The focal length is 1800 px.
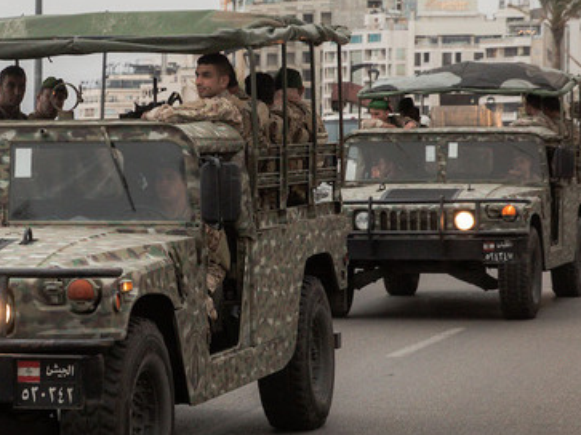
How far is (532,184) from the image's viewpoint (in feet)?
61.4

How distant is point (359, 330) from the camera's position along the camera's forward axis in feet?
55.2

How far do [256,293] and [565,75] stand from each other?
12.5 m

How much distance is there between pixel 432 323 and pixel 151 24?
834 centimetres

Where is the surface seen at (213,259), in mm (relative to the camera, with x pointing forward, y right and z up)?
(9026, -386, -213)

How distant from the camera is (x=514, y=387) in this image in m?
12.5

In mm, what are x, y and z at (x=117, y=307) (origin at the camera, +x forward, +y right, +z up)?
(7310, -705, -369)

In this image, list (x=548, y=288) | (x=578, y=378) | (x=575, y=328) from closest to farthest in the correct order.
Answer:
(x=578, y=378) < (x=575, y=328) < (x=548, y=288)

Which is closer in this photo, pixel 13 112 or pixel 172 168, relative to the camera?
pixel 172 168

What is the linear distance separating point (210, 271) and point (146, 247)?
98 centimetres

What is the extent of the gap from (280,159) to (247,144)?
448 millimetres

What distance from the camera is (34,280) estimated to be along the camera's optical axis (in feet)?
24.0

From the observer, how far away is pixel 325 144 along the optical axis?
11.3 metres

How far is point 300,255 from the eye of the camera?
1036cm

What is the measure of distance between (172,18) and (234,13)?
1.13 feet

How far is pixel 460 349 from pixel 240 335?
6.20 metres

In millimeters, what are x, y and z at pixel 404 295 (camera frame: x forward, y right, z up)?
(21269, 1339, -915)

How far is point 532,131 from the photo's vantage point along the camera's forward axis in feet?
61.6

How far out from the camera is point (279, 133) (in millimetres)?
10502

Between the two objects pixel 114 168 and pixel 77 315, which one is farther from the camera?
pixel 114 168

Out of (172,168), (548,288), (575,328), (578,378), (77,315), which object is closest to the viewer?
(77,315)

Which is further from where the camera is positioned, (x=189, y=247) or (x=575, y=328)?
(x=575, y=328)

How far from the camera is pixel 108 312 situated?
23.9 ft
